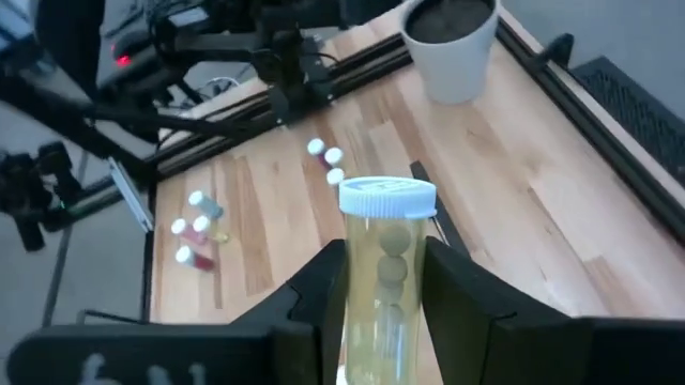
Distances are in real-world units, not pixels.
Any idea how far the spot at <71, 295> is from the spot at <647, 189>? No need to be exact.
221 centimeters.
How far away does the spot at <52, 281> sit from the point where this was shot? No need to be exact.
180 centimeters.
Depth-wise, the spot at <647, 189> or the spot at <484, 89>: which comes first?
The spot at <647, 189>.
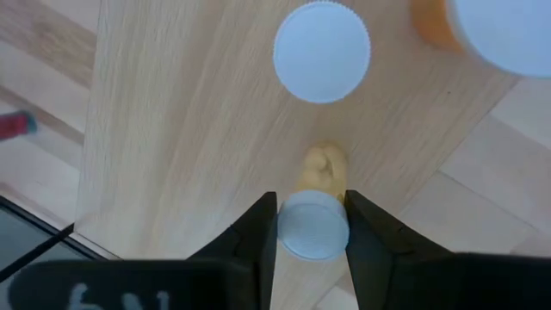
Any idea how far the spot at <258, 123> is from the spot at <374, 171>? No need to be exact.
7 centimeters.
How far away does the spot at <9, 207> sit from the point where this was shot? No need to be exact.
31 centimeters.
Depth-wise, the spot at <18, 222> or the spot at <258, 123>: which comes first?
The spot at <258, 123>.
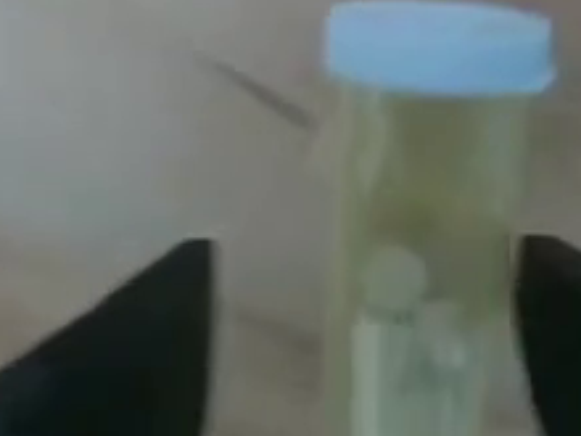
Any idea how far the spot at <344, 418> is from the spot at <397, 408>? No need to be exact.
1 centimeter.
How far away does the spot at <397, 408> sit from the point where this was shot? No need to be exact.
12 centimeters.
Depth-wise, the spot at <421, 109> or the spot at <344, 418>: which comes first?
The spot at <421, 109>.
